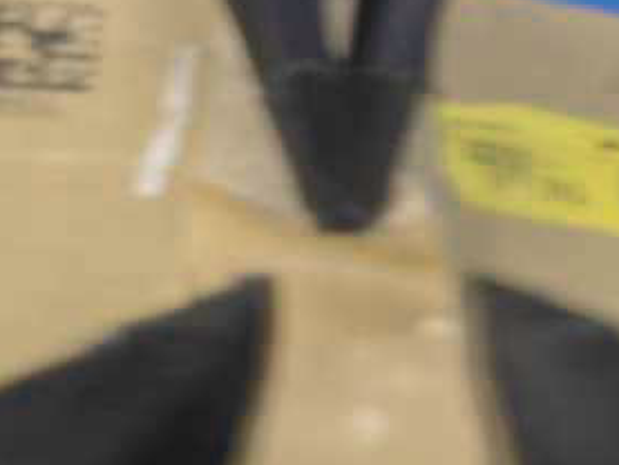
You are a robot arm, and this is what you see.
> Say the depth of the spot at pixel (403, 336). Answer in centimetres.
26.6 cm
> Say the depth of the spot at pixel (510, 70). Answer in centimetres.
32.9 cm
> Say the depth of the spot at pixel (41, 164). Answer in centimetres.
29.0 cm
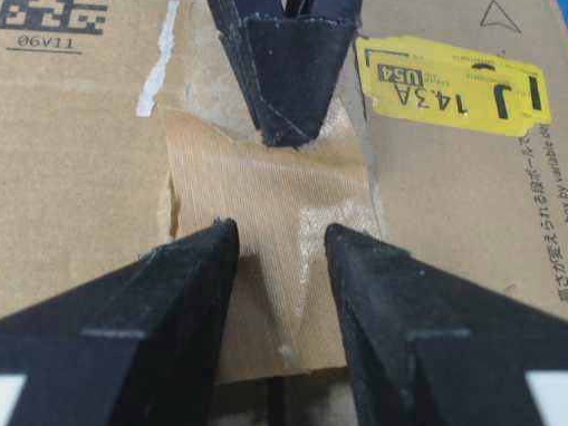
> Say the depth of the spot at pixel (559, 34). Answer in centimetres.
24.0 cm
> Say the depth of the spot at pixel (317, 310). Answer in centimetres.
17.4 cm
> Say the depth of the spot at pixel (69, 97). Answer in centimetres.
19.2 cm
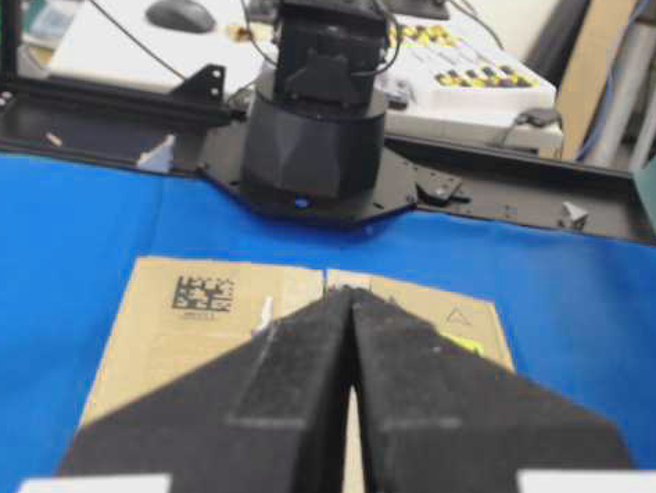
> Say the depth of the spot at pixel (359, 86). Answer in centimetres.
75.0 cm
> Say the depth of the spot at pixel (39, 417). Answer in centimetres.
52.4 cm
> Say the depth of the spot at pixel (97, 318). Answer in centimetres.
61.4 cm
